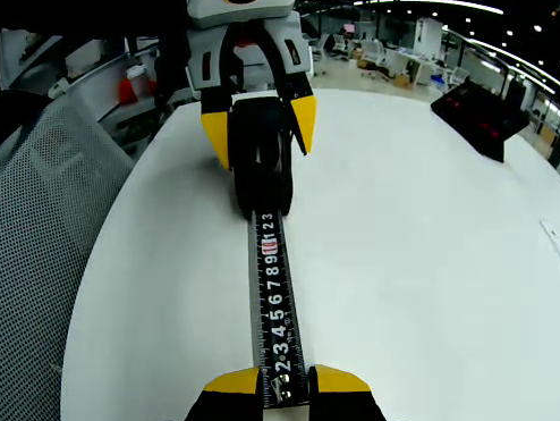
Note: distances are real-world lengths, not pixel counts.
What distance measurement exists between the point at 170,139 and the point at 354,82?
3429 millimetres

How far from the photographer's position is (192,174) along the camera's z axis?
257 millimetres

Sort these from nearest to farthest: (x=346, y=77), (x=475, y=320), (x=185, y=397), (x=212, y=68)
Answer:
(x=185, y=397) → (x=475, y=320) → (x=212, y=68) → (x=346, y=77)

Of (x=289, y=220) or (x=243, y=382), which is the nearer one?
(x=243, y=382)

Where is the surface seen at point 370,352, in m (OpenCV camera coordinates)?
(0.054, 0.083, 0.118)

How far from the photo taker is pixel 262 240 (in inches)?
6.70

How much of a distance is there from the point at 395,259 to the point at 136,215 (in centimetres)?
24.2

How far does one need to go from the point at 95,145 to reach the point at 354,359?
0.390m

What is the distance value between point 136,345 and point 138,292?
4.3 cm

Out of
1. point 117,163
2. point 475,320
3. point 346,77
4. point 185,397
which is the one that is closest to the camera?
point 185,397

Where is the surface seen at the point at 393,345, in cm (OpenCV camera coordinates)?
(7.1, 8.1, 11.9)

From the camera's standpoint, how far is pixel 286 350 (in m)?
0.111

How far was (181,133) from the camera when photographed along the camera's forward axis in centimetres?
34.8

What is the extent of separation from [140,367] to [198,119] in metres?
0.382

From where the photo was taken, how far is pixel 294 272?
6.37 inches

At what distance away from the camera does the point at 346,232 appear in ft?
0.610

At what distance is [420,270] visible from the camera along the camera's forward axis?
156 mm

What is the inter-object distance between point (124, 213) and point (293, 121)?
7.60 inches

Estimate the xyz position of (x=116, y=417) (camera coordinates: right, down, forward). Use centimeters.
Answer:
(-11.1, 12.6, 8.3)

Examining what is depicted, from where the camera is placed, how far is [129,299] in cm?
14.8

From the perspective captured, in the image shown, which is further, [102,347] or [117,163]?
[117,163]

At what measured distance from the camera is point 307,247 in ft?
0.579

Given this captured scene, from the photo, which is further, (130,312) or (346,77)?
(346,77)
